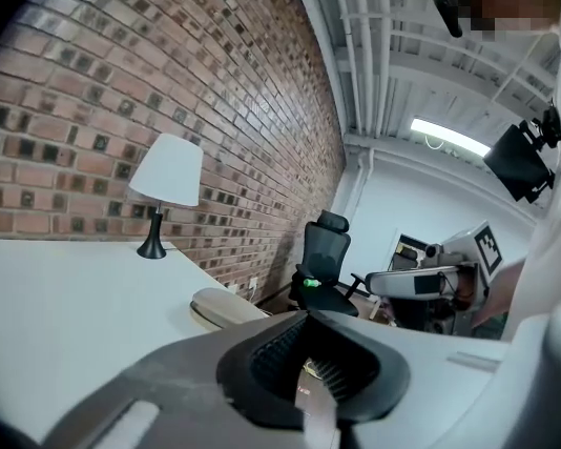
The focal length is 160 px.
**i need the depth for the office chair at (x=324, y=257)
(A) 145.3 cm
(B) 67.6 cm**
A

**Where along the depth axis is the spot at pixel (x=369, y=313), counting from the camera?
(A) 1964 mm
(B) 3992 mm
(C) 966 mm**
A

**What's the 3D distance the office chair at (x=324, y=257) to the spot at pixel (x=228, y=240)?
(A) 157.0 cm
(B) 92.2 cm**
B

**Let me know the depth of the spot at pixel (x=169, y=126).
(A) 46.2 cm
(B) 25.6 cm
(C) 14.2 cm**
A

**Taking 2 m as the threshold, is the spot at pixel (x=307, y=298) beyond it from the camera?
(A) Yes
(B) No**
B

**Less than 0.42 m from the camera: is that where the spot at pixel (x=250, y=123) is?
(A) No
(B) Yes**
A

